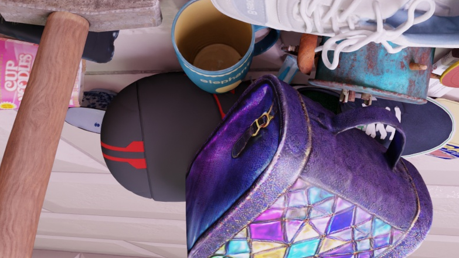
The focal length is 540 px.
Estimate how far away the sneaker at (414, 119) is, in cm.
62.2
